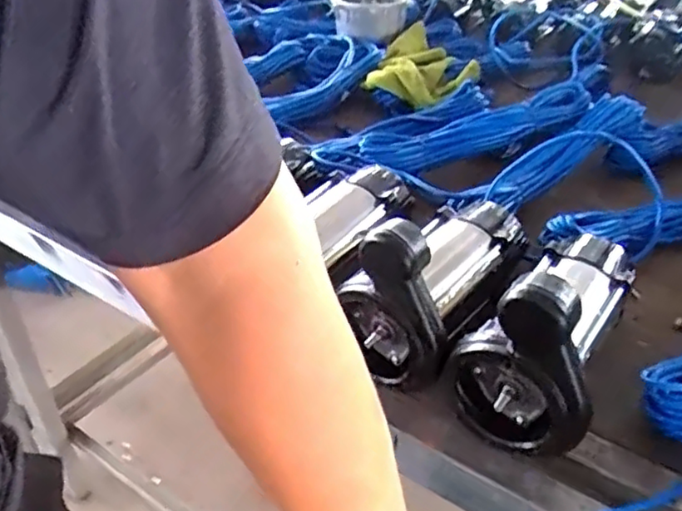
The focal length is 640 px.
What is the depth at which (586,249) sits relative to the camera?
27.09 inches

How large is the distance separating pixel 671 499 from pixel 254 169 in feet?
1.533

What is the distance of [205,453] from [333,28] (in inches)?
42.32

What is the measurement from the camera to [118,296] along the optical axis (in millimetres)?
783

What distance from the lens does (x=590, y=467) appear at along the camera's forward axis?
1.819ft

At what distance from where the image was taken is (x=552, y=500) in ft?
1.718

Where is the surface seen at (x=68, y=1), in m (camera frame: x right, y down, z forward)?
(-0.085, -0.079, 0.200)

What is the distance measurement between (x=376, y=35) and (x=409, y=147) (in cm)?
43.3

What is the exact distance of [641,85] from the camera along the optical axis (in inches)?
54.37

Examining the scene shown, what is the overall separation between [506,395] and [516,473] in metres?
0.069

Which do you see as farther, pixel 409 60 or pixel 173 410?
pixel 173 410

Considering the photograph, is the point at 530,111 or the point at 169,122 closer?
the point at 169,122

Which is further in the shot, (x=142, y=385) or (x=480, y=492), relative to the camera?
(x=142, y=385)

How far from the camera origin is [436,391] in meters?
0.585

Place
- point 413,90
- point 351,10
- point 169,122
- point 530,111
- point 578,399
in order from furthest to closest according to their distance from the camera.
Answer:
point 351,10, point 413,90, point 530,111, point 578,399, point 169,122

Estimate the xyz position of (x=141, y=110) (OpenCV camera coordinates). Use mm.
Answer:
(-69, -50, 222)

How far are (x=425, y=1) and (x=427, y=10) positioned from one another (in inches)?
2.85

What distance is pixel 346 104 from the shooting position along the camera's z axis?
1201mm

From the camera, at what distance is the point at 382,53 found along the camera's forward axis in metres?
1.224

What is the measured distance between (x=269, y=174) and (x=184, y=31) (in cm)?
6.0

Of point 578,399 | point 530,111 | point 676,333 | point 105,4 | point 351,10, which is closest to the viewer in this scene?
point 105,4

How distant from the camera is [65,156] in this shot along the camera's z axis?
0.721 ft

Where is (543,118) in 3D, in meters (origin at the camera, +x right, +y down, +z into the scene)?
(0.298, -0.202, 0.946)
